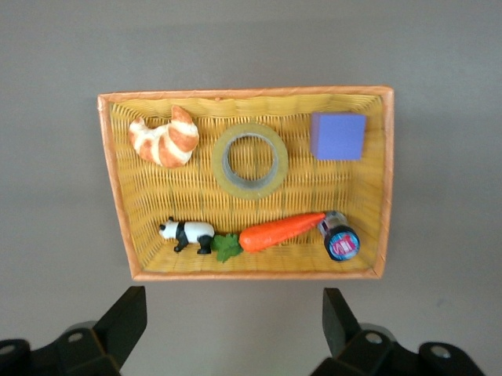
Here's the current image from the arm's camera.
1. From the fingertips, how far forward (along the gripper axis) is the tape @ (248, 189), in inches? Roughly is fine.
That'd be 11in.
